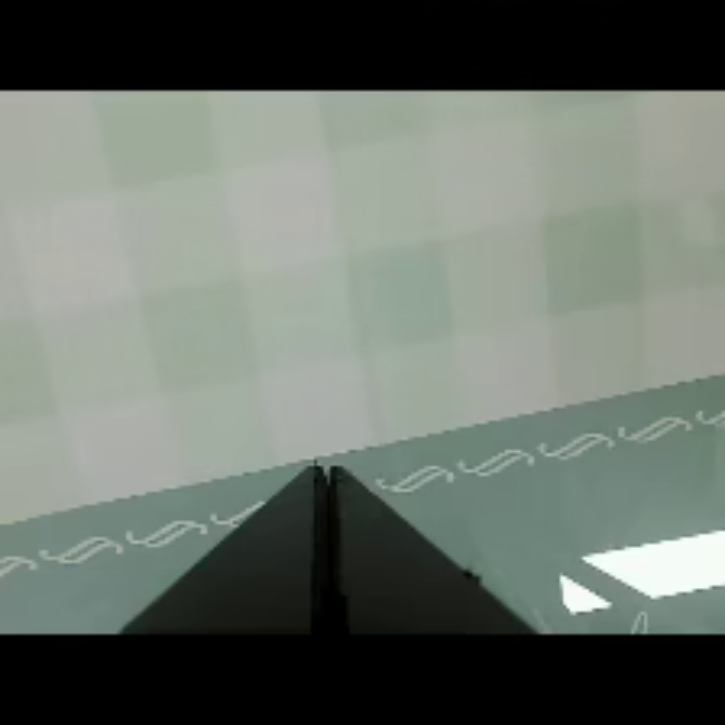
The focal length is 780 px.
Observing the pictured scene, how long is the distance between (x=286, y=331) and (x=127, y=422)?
7.3 cm

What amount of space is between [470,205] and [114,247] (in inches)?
5.39

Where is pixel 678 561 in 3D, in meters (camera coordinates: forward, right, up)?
(0.352, 0.154, -0.085)

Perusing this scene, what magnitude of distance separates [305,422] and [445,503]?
71 millimetres

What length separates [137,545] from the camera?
1.059ft

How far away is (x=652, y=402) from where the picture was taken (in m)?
0.331

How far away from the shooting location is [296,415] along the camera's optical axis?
12.45 inches

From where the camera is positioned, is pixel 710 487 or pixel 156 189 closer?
pixel 156 189

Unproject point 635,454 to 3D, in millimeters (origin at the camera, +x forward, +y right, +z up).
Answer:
(337, 129, -35)

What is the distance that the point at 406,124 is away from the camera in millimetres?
292

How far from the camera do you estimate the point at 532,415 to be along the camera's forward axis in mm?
327

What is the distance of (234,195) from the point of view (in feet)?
0.957

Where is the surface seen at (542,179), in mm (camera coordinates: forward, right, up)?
(302, 79, 76)

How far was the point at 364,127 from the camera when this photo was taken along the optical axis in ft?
0.952

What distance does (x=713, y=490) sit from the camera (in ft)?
1.130

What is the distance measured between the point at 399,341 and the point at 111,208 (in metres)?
0.121

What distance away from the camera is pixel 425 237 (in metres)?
0.303

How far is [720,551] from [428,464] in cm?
14.4
